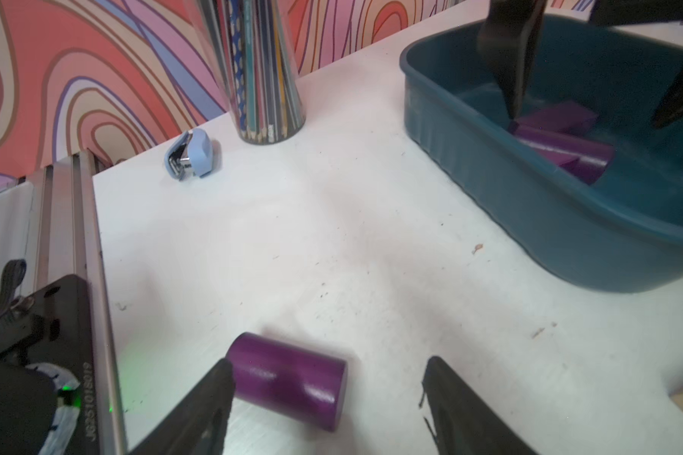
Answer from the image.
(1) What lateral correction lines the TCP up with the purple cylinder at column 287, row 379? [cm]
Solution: left by 2.0 centimetres
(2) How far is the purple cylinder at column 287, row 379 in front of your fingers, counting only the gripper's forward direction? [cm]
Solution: 1.7 centimetres
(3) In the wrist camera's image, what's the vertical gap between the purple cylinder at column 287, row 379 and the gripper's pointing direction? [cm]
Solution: down by 2.9 centimetres
